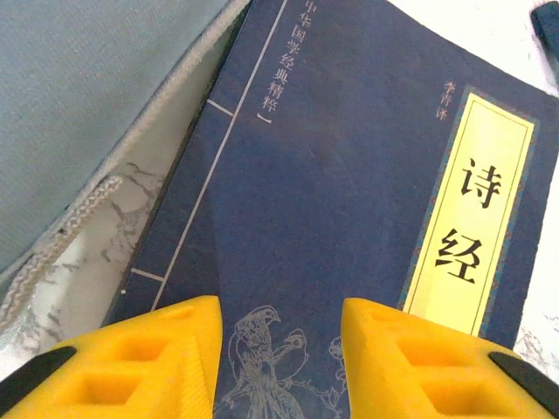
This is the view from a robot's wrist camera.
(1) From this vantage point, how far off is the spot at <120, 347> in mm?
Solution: 69
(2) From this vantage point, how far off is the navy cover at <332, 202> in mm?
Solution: 108
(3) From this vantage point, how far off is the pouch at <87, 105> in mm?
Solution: 57
